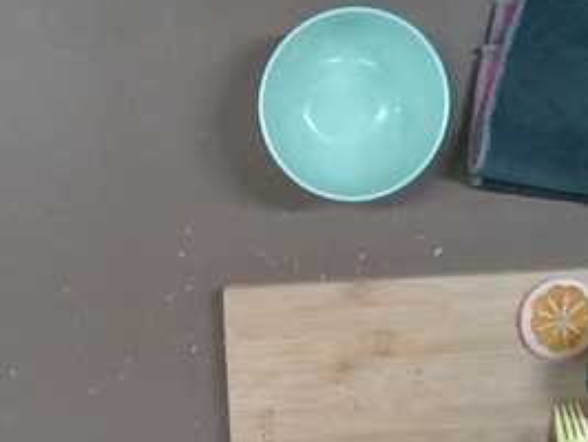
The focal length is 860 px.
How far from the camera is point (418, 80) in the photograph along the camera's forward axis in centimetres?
56.0

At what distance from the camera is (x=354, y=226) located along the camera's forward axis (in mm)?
604

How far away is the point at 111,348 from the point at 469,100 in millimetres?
302

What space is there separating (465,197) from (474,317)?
0.272ft

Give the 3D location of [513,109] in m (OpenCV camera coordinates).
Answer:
(0.144, -0.073, 0.588)

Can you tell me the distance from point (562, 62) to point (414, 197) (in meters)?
0.130

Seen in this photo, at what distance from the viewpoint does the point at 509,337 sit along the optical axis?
1.983ft

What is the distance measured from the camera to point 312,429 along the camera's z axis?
599 mm

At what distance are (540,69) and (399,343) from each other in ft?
0.676

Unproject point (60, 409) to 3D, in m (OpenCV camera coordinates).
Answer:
(-0.168, 0.136, 0.596)

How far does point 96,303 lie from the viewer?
593 millimetres

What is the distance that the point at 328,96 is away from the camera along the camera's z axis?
22.95 inches

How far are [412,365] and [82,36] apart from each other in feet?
1.049

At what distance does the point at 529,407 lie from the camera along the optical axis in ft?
1.999

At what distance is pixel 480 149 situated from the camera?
1.914 ft

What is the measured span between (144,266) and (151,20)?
167 millimetres

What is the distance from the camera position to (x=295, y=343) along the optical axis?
0.594 m

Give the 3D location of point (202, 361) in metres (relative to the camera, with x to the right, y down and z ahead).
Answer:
(-0.066, 0.100, 0.602)
